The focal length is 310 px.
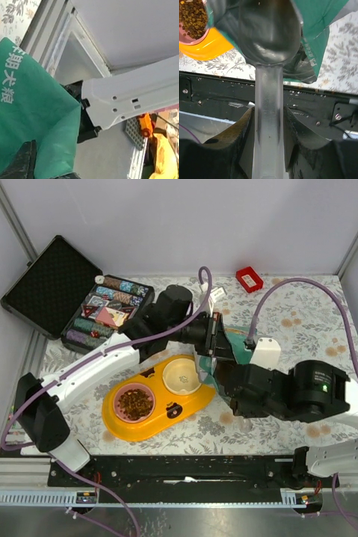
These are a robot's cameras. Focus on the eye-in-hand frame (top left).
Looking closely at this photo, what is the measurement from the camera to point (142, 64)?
854 millimetres

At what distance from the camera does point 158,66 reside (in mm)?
432

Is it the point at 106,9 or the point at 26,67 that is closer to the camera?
the point at 26,67

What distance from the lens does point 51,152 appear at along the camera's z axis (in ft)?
0.381

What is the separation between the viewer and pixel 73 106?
14.8 centimetres

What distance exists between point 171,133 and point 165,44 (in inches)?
95.13

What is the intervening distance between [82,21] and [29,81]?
2.079ft

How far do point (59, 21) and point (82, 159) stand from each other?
0.311 meters

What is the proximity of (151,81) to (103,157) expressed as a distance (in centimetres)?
41.2

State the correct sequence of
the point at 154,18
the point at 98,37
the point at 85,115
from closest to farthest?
1. the point at 85,115
2. the point at 154,18
3. the point at 98,37

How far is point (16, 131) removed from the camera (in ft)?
0.491

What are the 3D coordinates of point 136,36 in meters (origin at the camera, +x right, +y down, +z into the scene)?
(0.110, -0.126, 0.777)

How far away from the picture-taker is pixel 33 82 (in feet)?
0.492

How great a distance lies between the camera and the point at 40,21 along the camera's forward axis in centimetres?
62.1

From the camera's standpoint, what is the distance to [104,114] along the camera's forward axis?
43.4 cm

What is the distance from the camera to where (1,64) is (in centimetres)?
15.6

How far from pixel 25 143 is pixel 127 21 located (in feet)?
2.108

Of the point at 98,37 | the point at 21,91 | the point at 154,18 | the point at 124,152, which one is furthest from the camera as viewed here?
the point at 124,152

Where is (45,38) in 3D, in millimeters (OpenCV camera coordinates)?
(-91, -102, 627)

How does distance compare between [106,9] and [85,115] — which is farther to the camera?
[106,9]

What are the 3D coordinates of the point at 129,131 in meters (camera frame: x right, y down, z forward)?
(0.112, 0.123, 0.914)

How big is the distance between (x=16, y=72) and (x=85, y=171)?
1.914 feet

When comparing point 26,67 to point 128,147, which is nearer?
point 26,67
